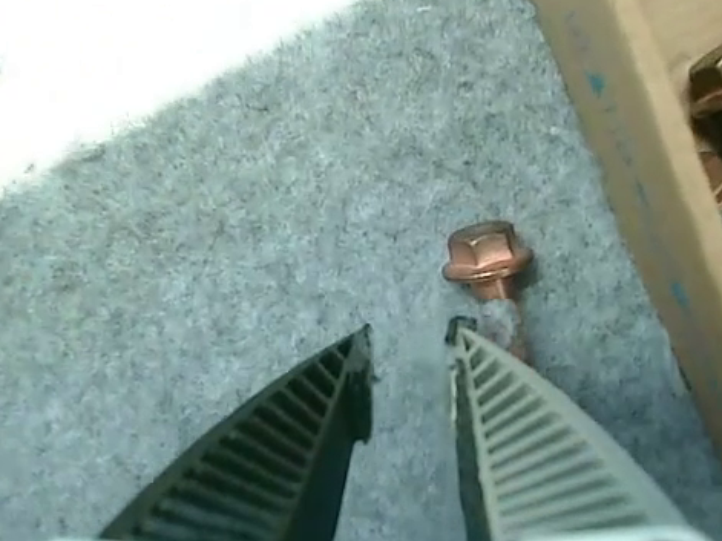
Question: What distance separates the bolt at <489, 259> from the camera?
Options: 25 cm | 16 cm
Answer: 16 cm

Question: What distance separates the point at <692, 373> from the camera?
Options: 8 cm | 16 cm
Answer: 16 cm

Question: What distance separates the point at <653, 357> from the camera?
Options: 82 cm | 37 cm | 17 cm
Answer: 17 cm

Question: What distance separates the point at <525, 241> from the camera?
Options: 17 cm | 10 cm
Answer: 17 cm

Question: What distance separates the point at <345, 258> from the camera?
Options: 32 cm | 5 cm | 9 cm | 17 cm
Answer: 17 cm

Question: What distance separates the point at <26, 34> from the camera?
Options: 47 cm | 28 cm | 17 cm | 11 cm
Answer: 17 cm

